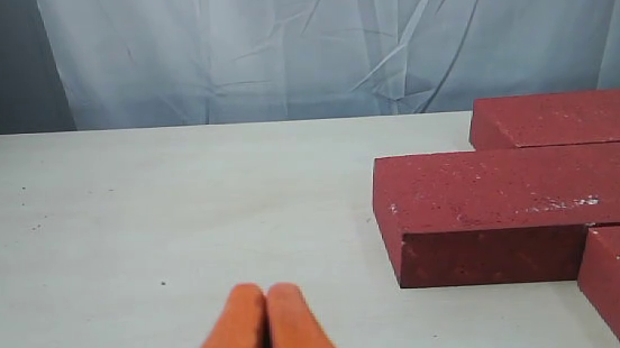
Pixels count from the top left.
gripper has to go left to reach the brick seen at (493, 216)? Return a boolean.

False

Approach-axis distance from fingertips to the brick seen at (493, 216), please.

Only counting the approach direction, the brick seen at (493, 216) is forward of the fingertip plane by 256 millimetres.

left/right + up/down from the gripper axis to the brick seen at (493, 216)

To line the gripper up with the brick seen at (493, 216) in its own frame, it should move 164 millimetres right and 89 millimetres down.

